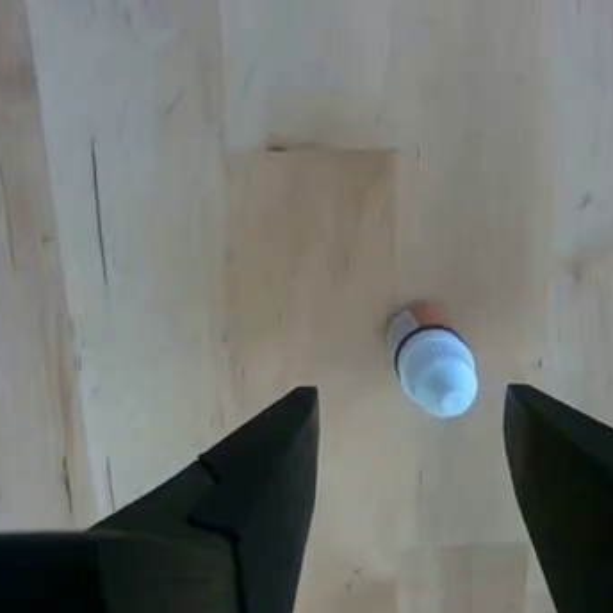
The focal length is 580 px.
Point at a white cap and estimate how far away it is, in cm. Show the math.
Position in the image: (433, 362)
Opposite edges: (398, 373), (474, 373)
Apparent span = 474 − 398 = 76 px
Actual span ≈ 1.8 cm
Depth = focal length × actual span ÷ apparent span = 580 × 1.8 ÷ 76 = 13.7 cm
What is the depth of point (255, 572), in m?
0.065
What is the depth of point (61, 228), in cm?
15.2
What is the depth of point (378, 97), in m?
0.150
